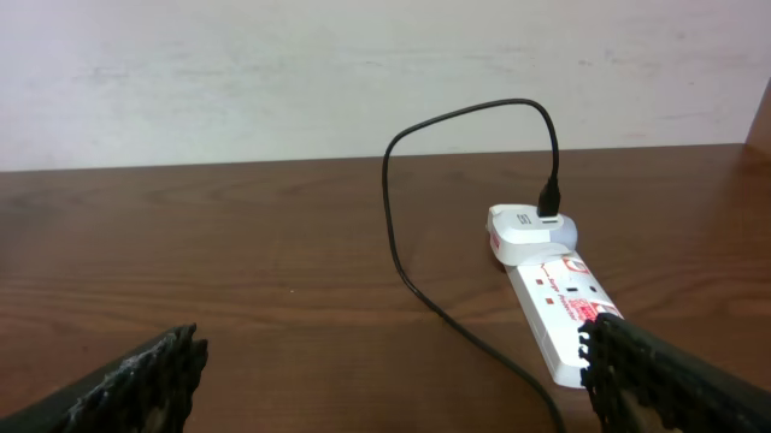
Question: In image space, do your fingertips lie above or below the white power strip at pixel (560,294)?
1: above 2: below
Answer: 2: below

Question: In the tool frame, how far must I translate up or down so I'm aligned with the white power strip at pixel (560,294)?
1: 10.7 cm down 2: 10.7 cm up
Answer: 1: 10.7 cm down

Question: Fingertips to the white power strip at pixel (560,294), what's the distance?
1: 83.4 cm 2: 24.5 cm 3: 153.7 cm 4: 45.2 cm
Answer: 2: 24.5 cm

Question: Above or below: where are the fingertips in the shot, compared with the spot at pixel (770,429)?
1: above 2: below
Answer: 1: above

